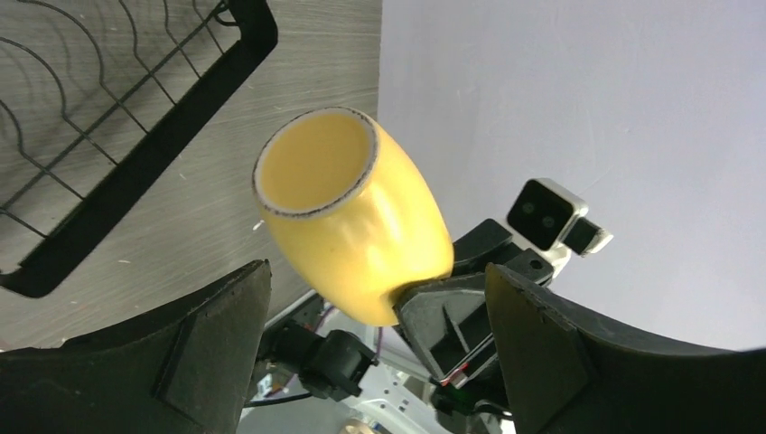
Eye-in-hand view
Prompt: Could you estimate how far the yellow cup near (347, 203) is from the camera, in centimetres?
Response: Somewhere near 14.4 centimetres.

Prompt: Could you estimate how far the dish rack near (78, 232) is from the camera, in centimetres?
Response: Somewhere near 27.4 centimetres.

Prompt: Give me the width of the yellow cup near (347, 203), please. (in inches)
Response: About 3.6 inches, judging by the image.

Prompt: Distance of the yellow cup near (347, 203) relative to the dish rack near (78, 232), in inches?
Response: Straight line: 9.5 inches.

